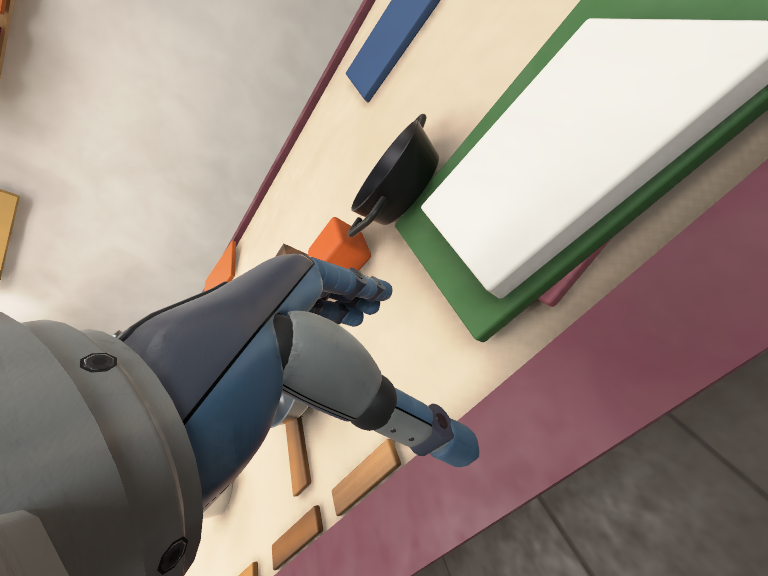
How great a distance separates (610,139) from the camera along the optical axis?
0.652 feet

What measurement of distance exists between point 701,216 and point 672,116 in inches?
2.63

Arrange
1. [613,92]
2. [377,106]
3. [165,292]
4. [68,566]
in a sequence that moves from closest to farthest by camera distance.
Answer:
1. [68,566]
2. [613,92]
3. [377,106]
4. [165,292]

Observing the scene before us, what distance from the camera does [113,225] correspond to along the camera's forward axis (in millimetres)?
2067

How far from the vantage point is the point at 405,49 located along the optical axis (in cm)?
66.1

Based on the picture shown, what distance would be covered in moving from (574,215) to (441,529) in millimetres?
271

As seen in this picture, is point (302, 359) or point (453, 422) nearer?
point (302, 359)

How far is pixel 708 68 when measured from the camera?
171 millimetres

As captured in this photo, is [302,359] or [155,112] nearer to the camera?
[302,359]

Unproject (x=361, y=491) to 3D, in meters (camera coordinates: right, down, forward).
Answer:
(-0.026, 0.236, 0.320)

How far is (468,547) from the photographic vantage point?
0.975 m

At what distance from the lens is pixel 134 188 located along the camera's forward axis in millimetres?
1979

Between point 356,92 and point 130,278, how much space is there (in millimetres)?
2606

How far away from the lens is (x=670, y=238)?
0.205m

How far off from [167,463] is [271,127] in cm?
248.5

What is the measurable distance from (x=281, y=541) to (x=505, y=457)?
1.233ft

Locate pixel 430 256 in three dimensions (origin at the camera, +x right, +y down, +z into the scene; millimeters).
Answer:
(56, -38, 330)

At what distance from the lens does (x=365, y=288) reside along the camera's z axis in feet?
0.515

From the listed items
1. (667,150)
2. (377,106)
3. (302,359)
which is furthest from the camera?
(377,106)

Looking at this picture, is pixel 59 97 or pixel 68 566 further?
pixel 59 97

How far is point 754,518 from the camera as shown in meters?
0.604

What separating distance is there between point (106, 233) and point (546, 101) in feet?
9.527

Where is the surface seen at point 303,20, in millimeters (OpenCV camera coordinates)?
(-517, -1717, 1771)
